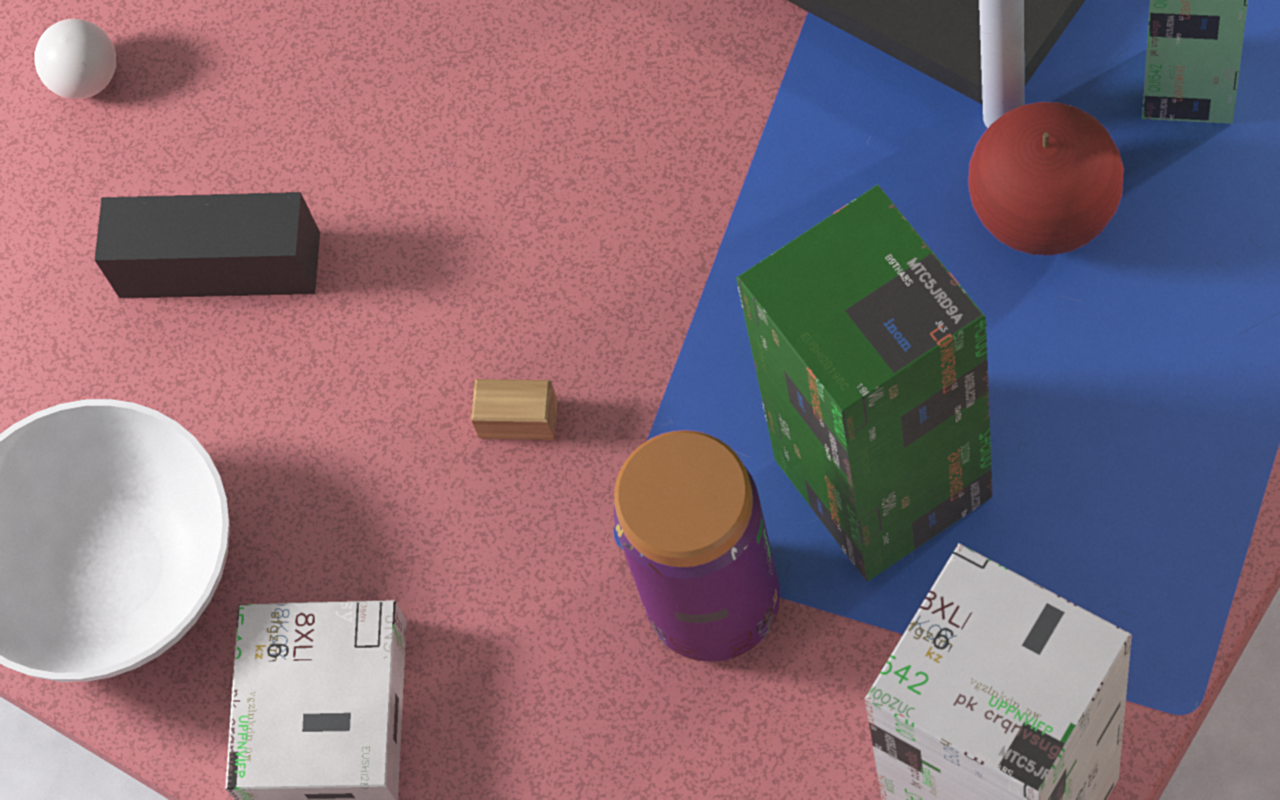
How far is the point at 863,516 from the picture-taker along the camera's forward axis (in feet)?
4.27

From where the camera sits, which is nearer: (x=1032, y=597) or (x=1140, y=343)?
(x=1032, y=597)

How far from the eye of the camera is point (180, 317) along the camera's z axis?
1.47 meters

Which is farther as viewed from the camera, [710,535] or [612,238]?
[612,238]

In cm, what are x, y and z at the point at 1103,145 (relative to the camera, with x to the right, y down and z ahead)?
(21.1, -11.6, 138.5)

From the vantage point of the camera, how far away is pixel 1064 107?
139.4cm

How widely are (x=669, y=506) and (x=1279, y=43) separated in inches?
16.44

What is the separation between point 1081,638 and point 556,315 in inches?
15.24

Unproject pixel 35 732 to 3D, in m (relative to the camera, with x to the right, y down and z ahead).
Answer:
(-0.428, 0.236, 2.152)

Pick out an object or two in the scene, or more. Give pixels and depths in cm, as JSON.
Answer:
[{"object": "bowl", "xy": [104, 538], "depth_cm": 142.4}, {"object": "box", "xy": [999, 694], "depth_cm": 114.1}]

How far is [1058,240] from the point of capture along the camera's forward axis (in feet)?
4.55

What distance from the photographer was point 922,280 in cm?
121.1

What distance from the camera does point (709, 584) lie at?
1271 mm

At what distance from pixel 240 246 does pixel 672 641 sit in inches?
11.14

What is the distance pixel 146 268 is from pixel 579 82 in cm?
23.1

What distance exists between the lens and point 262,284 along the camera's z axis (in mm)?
1458

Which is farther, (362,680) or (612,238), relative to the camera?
(612,238)

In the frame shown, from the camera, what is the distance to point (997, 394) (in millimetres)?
1403
